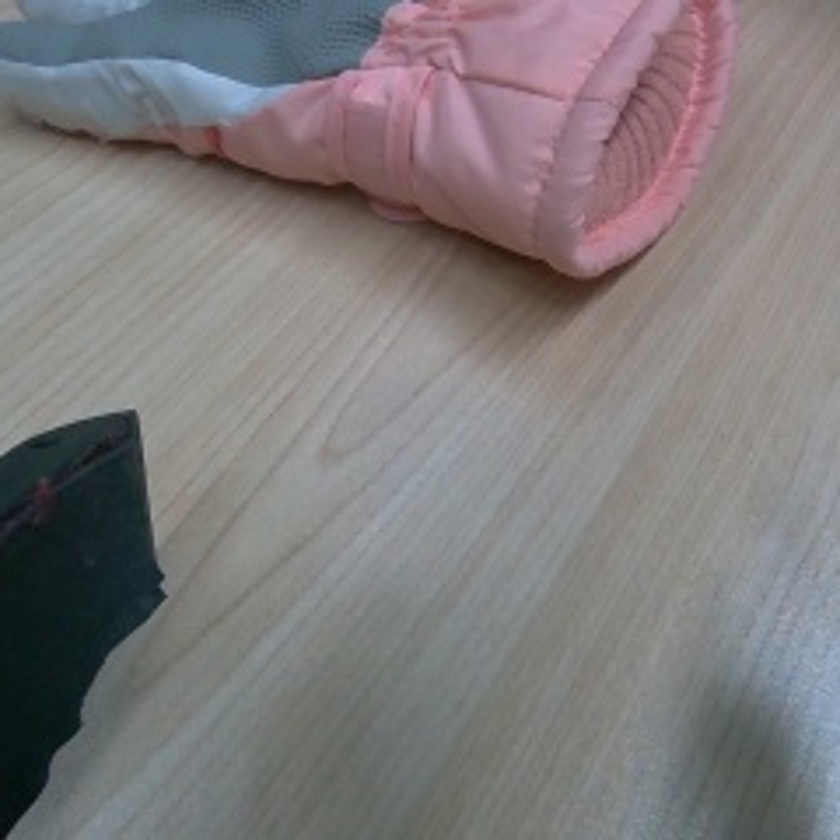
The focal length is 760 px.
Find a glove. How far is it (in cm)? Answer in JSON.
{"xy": [512, 113], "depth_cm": 14.0}
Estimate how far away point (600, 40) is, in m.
0.138
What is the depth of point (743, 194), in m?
0.178
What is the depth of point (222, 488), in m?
0.137
